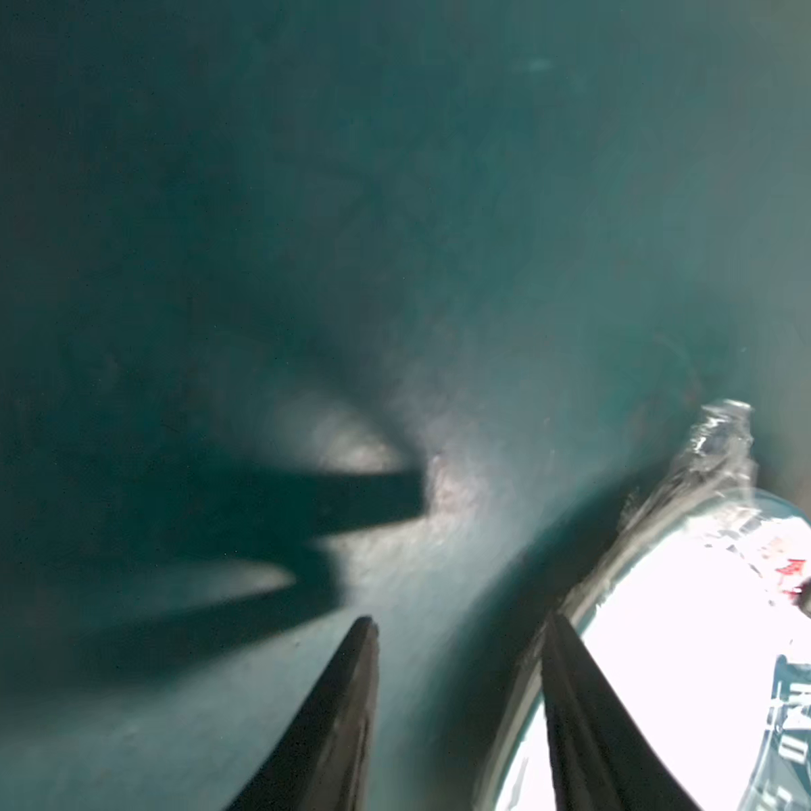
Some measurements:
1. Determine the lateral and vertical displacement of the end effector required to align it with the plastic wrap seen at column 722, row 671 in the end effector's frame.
Move the gripper 114 mm to the right and 104 mm down.
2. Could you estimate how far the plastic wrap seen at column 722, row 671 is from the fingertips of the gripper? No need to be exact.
Close to 167 mm.
